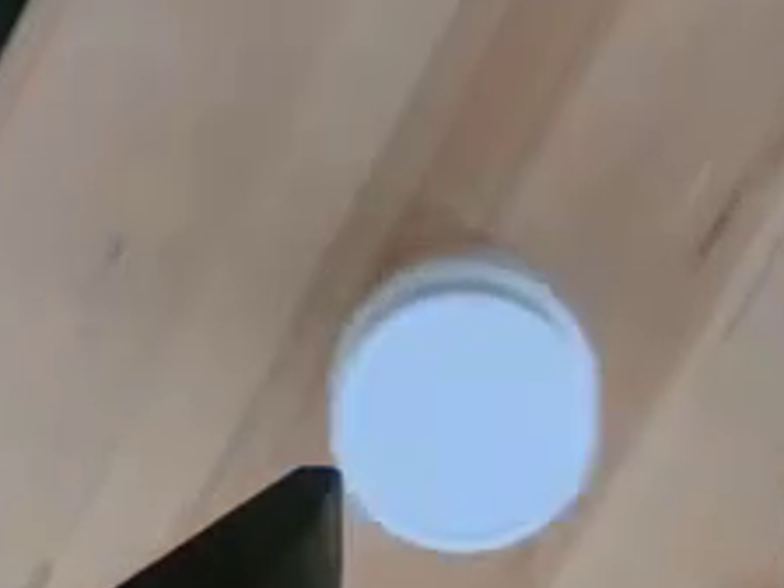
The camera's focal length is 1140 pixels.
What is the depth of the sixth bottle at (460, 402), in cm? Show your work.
True size ≈ 3.5 cm
Edges: (330, 402), (600, 402)
Size in the image = 600 − 330 = 270 px
Distance from the camera = focal length × true size ÷ size in the image = 1140 × 3.5 ÷ 270 = 14.8 cm
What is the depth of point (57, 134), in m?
0.212
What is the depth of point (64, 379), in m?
0.218
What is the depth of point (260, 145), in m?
0.213
